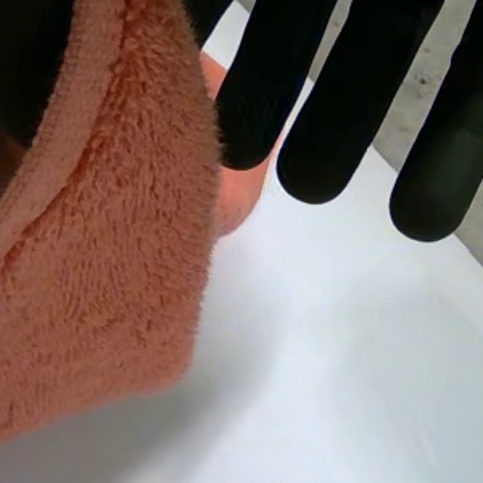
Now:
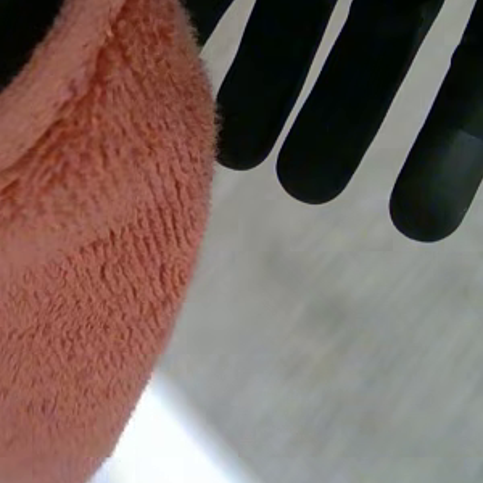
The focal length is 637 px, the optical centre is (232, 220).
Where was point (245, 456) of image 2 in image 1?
out of view
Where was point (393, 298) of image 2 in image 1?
out of view
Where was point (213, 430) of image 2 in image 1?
out of view
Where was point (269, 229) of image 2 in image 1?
out of view
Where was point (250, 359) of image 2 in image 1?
out of view
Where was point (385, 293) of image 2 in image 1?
out of view
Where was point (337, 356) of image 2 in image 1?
out of view
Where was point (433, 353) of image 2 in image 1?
out of view
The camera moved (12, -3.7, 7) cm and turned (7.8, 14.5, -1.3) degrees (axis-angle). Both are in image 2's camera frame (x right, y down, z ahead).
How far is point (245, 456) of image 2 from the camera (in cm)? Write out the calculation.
Same point in image 1: out of view, so can't triangulate
Depth by eye: about 56.9 cm
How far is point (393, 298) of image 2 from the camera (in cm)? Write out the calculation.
Same point in image 1: out of view, so can't triangulate
Depth by eye: about 53.6 cm
